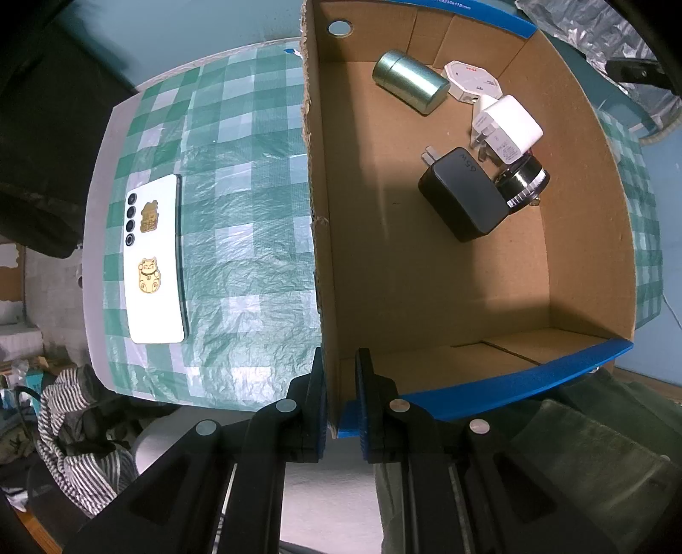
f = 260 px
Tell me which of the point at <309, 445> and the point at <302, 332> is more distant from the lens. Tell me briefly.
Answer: It's the point at <302, 332>.
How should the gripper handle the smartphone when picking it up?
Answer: It should grip the phone gently by its long side edges to avoid scratching or cracking it.
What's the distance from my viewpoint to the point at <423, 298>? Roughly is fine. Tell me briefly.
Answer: Maybe 20 cm.
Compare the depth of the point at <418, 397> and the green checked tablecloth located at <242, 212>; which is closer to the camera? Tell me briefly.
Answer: That would be the point at <418, 397>.
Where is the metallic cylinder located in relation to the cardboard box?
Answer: The metallic cylinder is inside the cardboard box.
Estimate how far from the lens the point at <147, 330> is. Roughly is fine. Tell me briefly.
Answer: Somewhere near 20 cm.
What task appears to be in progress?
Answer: Sorting small items into or out of a container.
